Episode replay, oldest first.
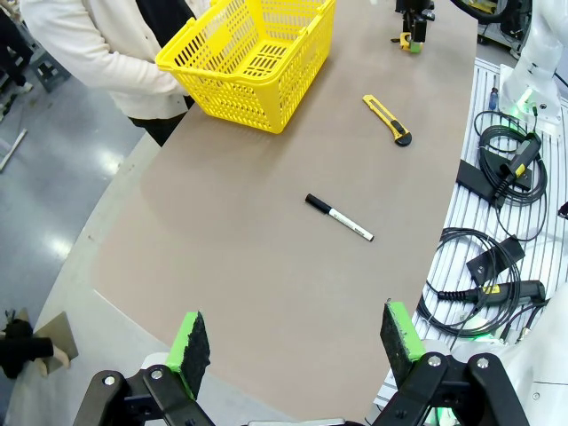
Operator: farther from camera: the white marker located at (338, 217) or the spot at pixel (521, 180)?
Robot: the spot at pixel (521, 180)
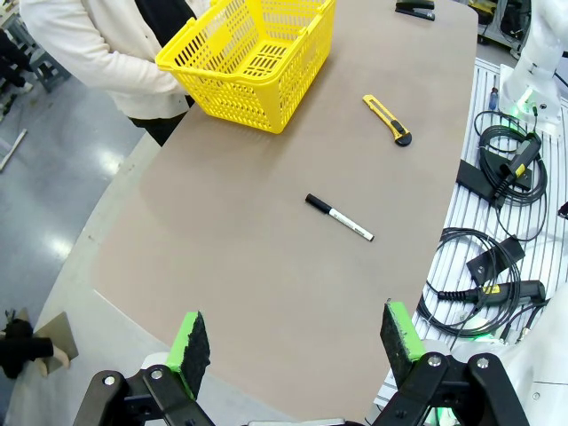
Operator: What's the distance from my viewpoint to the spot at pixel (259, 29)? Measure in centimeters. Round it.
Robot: 72 cm
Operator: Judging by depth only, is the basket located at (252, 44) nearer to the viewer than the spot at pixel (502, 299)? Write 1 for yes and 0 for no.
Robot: 0
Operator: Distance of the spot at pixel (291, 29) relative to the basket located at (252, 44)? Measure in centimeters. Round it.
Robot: 11 cm
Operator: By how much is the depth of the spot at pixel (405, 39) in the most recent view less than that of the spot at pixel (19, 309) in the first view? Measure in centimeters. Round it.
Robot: 88 cm
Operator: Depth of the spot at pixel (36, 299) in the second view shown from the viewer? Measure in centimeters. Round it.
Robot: 160 cm
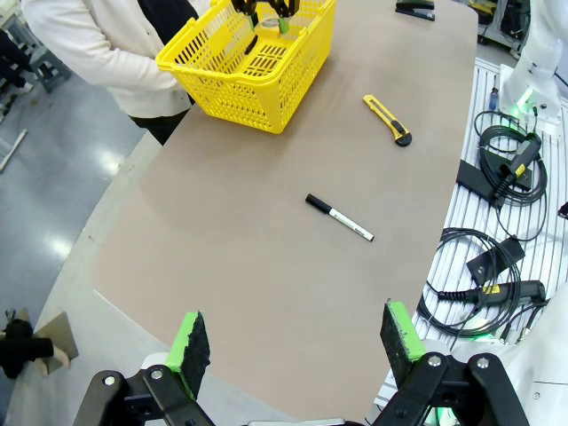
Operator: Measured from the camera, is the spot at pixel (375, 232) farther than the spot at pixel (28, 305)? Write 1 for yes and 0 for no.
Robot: 0
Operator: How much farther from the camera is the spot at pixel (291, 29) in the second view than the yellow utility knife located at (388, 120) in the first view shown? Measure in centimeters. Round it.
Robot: 9 cm
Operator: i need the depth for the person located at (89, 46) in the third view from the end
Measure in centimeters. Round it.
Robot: 50 cm
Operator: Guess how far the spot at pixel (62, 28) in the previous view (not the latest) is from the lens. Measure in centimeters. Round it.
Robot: 43 cm
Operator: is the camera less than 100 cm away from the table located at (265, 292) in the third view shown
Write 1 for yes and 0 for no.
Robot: 1
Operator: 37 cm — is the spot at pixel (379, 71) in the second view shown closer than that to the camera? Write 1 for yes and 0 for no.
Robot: 0
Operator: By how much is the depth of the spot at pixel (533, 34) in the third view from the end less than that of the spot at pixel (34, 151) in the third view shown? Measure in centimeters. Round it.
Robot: 160 cm
